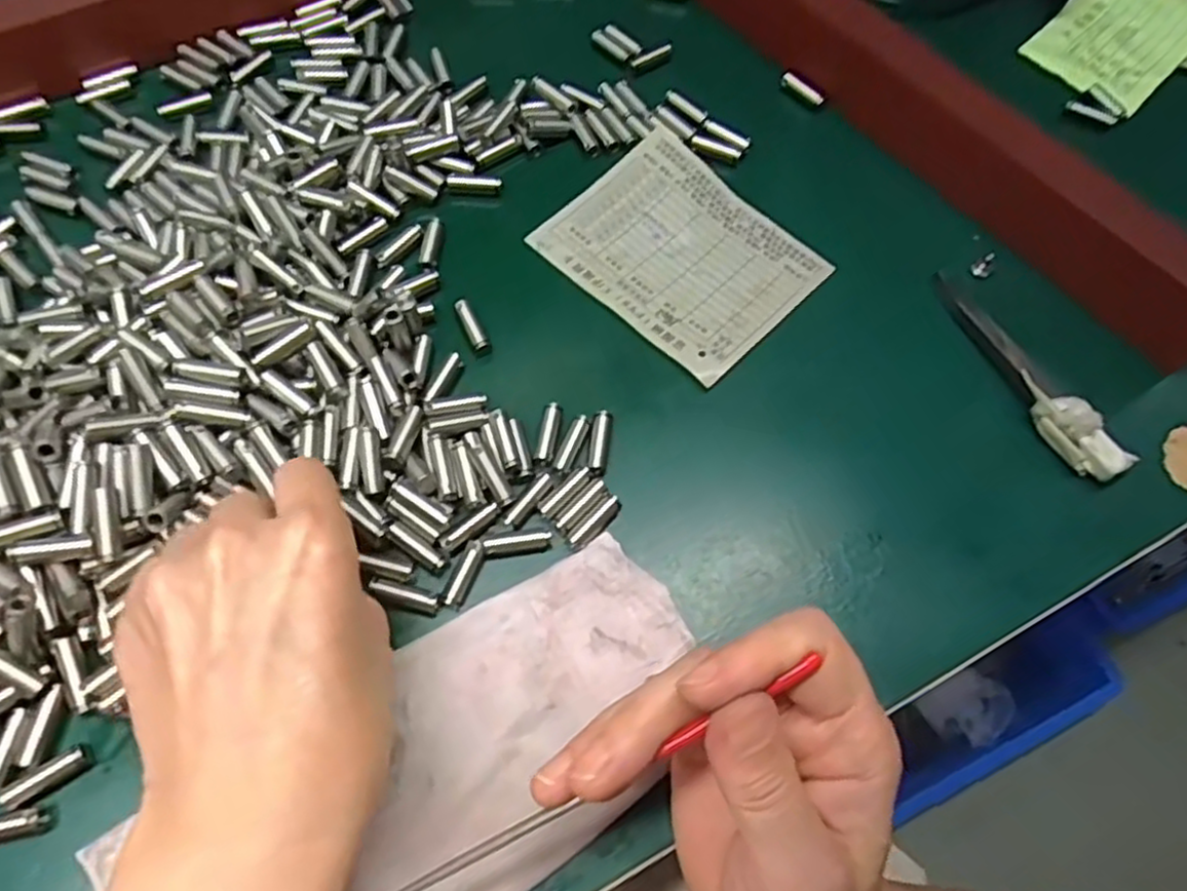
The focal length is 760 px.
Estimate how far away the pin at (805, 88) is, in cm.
38.7
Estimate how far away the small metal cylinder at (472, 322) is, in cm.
31.8
